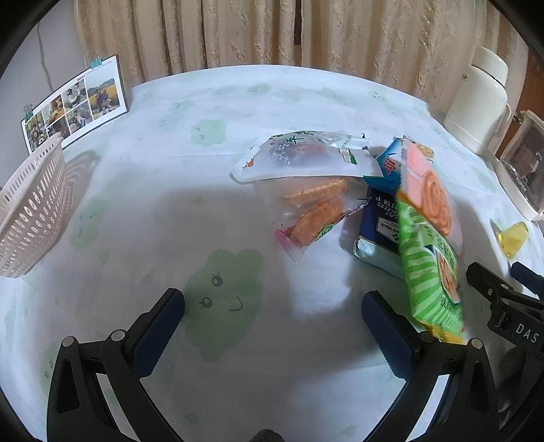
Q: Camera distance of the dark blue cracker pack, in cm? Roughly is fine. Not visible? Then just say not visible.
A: 12
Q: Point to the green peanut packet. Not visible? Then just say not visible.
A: (432,272)
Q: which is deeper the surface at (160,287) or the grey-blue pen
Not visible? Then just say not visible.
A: not visible
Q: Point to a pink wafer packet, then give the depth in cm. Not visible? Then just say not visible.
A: (428,190), 10 centimeters
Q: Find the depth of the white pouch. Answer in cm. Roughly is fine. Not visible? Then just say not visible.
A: 14
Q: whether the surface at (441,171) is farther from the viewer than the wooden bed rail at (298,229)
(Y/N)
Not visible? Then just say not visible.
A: not visible
